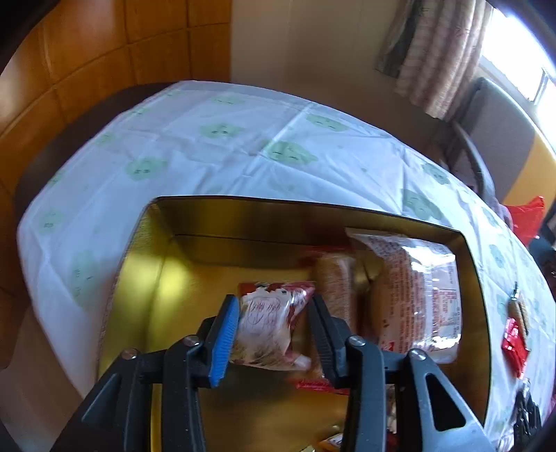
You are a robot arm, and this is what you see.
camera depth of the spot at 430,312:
10.1 cm
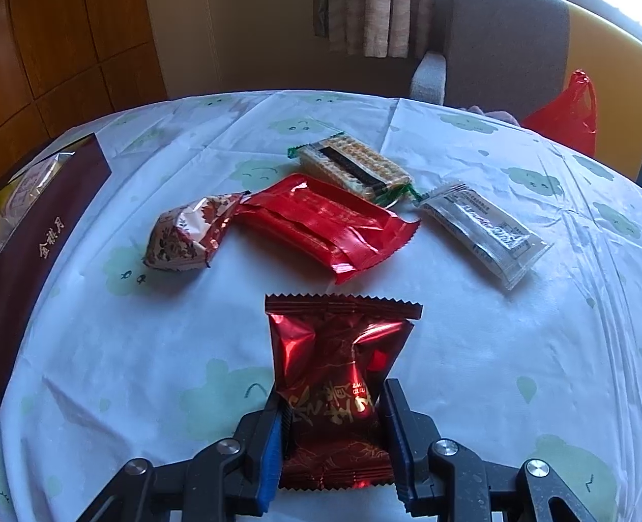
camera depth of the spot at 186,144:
29.6 cm
